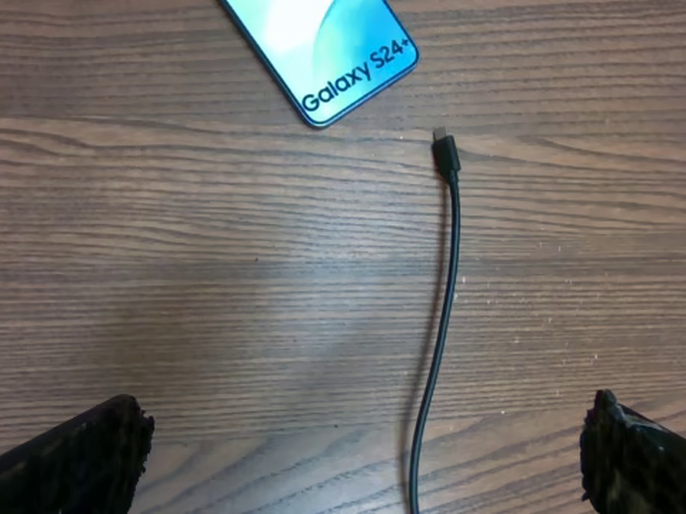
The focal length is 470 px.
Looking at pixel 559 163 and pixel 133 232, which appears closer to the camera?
pixel 133 232

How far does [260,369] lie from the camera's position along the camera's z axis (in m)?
0.246

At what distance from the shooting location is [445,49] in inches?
10.50

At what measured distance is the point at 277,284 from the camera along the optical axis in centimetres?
24.8

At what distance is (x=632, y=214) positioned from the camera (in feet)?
0.925

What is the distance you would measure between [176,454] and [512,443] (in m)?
0.185

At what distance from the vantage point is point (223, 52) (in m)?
0.248

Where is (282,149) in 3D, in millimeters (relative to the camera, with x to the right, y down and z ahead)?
(-32, -58, 251)

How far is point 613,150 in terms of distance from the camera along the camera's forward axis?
281 millimetres

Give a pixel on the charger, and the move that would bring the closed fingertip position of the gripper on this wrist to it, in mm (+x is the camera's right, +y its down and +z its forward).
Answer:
[456,214], offset (57, -57, 155)

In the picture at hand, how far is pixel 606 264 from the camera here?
0.278 metres

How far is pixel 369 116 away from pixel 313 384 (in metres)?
0.150

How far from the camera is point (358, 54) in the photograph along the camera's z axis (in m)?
0.250

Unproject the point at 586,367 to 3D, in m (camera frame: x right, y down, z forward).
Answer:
(0.149, 0.068, 0.274)

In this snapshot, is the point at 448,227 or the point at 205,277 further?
the point at 448,227

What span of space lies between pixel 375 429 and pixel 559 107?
0.722ft

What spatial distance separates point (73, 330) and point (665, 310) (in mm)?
341
